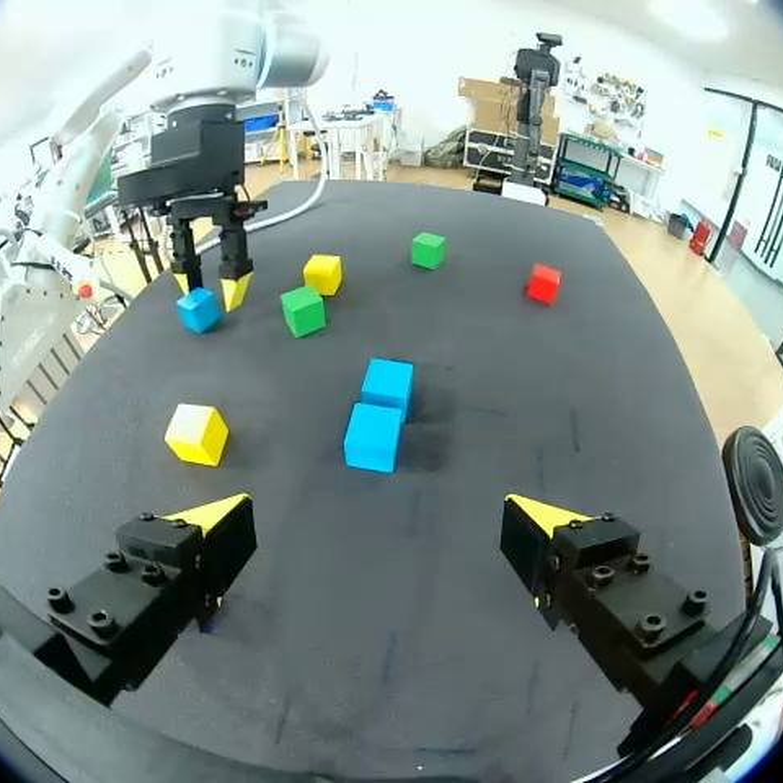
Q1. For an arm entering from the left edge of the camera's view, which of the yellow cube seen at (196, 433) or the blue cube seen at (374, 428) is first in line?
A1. The yellow cube

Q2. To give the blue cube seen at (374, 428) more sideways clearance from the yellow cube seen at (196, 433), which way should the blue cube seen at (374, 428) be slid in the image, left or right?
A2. Right

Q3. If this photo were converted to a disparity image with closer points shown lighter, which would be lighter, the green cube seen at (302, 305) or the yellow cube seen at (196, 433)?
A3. The yellow cube

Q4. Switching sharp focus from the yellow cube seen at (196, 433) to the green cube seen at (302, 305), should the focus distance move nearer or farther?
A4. Farther

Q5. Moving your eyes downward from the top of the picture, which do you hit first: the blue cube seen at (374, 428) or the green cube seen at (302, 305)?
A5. The green cube

